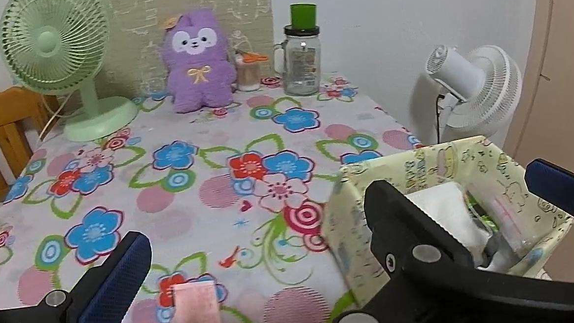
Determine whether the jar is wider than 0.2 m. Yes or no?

No

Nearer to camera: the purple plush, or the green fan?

green fan

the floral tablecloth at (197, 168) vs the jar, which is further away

jar

